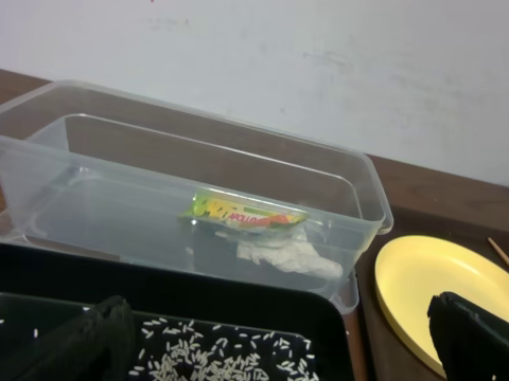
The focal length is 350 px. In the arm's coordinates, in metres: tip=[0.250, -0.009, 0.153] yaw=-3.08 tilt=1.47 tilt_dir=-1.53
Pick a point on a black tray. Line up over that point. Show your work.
Black tray: at (25, 286)
Spot straight below the gripper: below the picture
Offset right in the picture ≈ -0.148 m
Offset up in the picture ≈ 0.106 m
Picture right, in the arm's axes = (cos(yaw), sin(yaw)) = (cos(-3.08), sin(-3.08)) = (-0.998, -0.062)
Picture up, in the arm's axes = (-sin(yaw), cos(yaw)) = (0.062, -0.998)
Move = offset right * picture right + offset up * picture up = -0.148 * (-0.998, -0.062) + 0.106 * (0.062, -0.998) = (0.154, -0.097) m
Target = tip + move = (0.250, -0.009) + (0.154, -0.097) = (0.404, -0.106) m
Length of the move = sqrt(0.154^2 + (-0.097)^2) = 0.182 m
Already lined up (within 0.02 m)? 0.182 >= 0.02, so no
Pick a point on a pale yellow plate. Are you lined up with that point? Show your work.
Pale yellow plate: at (426, 266)
Spot straight below the gripper: below the picture
Offset right in the picture ≈ 0.209 m
Offset up in the picture ≈ 0.220 m
Picture right, in the arm's axes = (cos(yaw), sin(yaw)) = (cos(-3.08), sin(-3.08)) = (-0.998, -0.062)
Picture up, in the arm's axes = (-sin(yaw), cos(yaw)) = (0.062, -0.998)
Move = offset right * picture right + offset up * picture up = 0.209 * (-0.998, -0.062) + 0.220 * (0.062, -0.998) = (-0.195, -0.233) m
Target = tip + move = (0.250, -0.009) + (-0.195, -0.233) = (0.055, -0.242) m
Length of the move = sqrt((-0.195)^2 + (-0.233)^2) = 0.304 m
Lined up (within 0.02 m)? 0.304 >= 0.02, so no
